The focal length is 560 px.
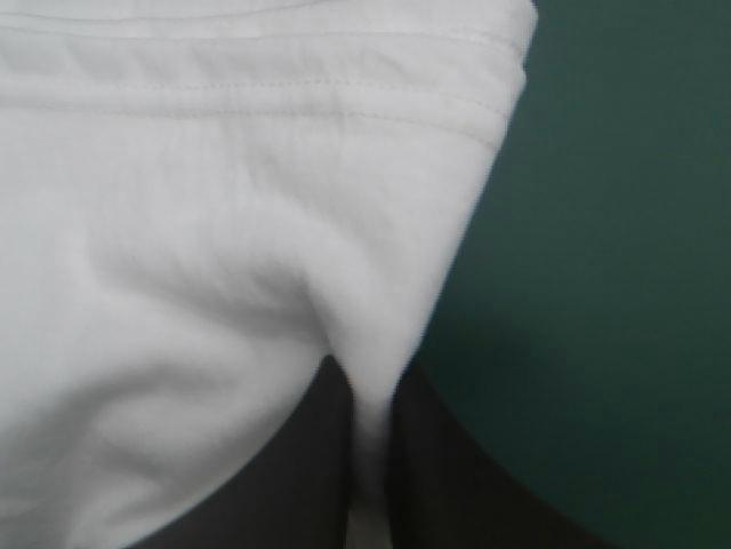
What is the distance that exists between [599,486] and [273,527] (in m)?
0.146

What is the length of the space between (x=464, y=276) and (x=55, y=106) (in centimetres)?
12.4

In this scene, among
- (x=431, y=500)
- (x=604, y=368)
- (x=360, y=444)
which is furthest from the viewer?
(x=604, y=368)

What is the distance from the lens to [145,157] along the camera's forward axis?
5.56 inches

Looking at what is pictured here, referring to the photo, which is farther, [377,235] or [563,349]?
[563,349]

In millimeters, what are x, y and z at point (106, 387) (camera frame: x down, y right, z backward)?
(31, -57, -125)

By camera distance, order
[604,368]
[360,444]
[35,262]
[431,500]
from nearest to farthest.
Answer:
1. [431,500]
2. [360,444]
3. [35,262]
4. [604,368]

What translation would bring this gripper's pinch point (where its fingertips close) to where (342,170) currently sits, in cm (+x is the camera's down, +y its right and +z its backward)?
(-4.9, -0.6, -0.4)

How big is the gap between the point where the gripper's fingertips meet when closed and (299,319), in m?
0.023

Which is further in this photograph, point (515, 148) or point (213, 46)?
point (515, 148)

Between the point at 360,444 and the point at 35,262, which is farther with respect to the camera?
the point at 35,262

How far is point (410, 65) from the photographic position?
5.25 inches

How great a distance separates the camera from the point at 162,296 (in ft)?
0.424

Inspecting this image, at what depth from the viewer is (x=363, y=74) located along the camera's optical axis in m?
0.134

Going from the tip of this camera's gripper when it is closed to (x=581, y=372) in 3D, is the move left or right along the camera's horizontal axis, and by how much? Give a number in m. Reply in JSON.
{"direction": "right", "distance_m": 0.066}

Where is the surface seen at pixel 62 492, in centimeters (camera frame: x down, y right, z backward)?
(5.5, -6.7, -12.7)

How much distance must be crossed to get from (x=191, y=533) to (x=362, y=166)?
0.084m

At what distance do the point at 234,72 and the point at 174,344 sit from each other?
0.068 m

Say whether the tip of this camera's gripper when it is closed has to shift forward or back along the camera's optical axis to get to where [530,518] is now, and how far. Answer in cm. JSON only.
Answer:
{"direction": "back", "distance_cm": 5.7}

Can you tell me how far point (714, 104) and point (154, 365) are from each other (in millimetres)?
175

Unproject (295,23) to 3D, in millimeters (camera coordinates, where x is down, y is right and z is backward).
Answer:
(-56, -17, -142)

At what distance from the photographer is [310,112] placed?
0.135m

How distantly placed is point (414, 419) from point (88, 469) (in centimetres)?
8.2

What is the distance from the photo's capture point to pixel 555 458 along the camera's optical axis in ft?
0.579

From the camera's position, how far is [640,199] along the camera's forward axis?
174 millimetres

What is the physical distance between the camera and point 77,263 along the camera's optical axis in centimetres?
13.4

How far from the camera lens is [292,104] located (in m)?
0.136
